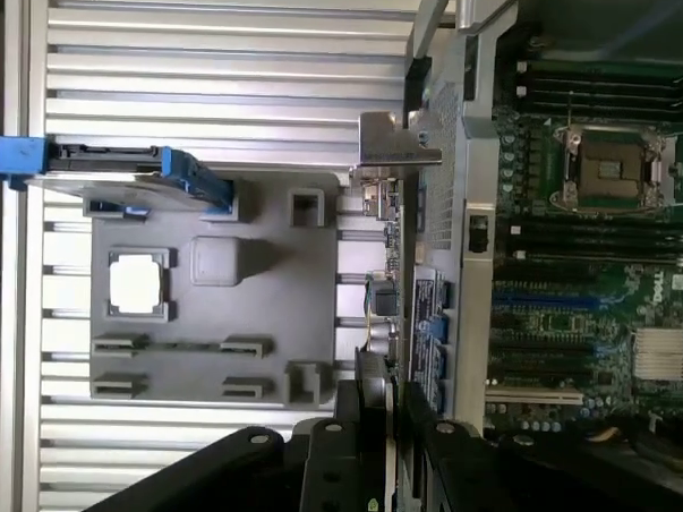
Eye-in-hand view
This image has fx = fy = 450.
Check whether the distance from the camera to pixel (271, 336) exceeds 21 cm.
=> Yep.
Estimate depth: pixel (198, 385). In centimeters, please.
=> About 39.2 cm from the camera.
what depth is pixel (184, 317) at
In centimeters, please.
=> Around 39.5 cm.
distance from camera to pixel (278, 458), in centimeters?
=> Close to 9.7 cm.
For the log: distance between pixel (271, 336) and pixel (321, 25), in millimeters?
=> Straight line: 283 mm.
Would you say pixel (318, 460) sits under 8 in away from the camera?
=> Yep.
